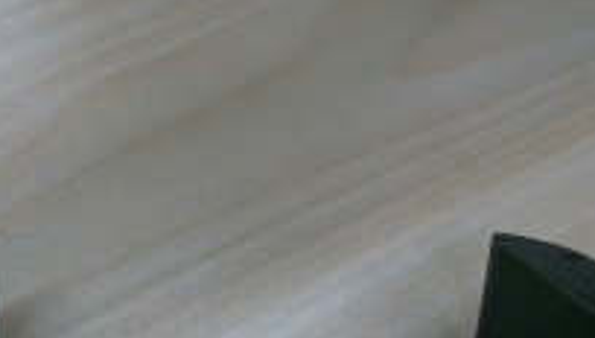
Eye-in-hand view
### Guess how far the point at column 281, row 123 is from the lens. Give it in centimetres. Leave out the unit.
14.8

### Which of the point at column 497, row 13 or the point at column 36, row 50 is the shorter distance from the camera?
point at column 36, row 50

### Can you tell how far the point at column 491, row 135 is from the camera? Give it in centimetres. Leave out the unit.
15.8

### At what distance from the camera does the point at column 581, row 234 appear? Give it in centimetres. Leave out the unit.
14.7

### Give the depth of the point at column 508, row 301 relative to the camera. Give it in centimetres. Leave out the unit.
9.4

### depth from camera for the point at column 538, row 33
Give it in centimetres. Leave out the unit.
17.8

